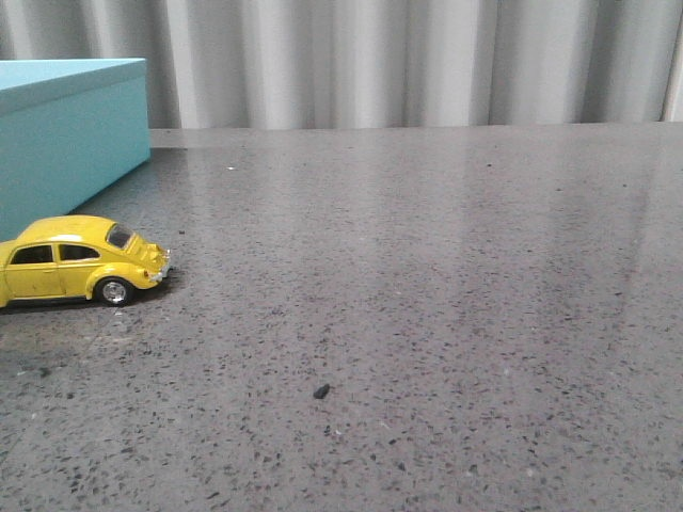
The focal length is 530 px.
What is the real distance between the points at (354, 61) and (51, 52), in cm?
40.8
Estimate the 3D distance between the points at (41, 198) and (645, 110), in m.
0.725
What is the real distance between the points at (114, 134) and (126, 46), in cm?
29.4
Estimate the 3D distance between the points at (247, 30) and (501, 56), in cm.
37.0
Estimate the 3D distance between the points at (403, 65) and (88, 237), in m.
0.613
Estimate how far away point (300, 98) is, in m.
0.722
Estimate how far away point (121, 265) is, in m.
0.273
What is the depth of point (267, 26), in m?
0.676
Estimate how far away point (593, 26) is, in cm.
76.1
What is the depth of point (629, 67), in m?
0.709
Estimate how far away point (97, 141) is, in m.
0.448
